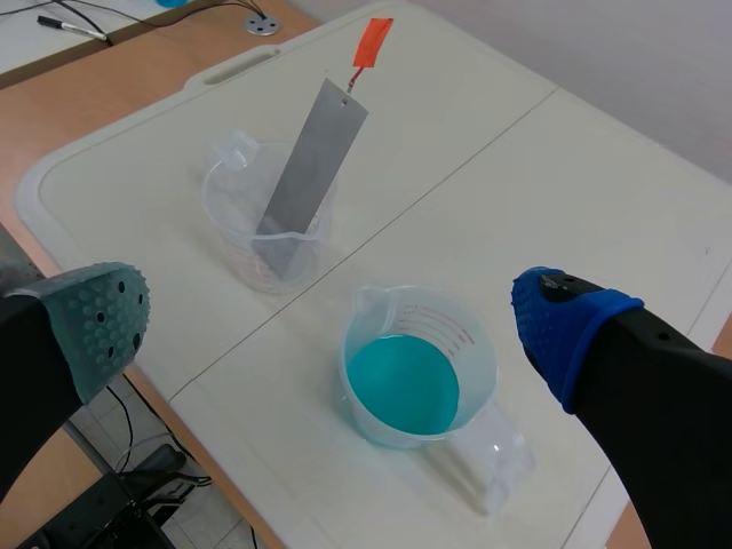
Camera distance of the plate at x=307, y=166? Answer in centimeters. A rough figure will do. ~32 cm
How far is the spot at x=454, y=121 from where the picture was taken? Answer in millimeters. ~495 mm
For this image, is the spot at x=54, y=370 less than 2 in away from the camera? No
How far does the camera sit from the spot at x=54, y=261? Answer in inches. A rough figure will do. ~14 in
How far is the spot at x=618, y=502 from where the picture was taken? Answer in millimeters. ~307 mm
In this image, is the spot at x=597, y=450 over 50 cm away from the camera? No
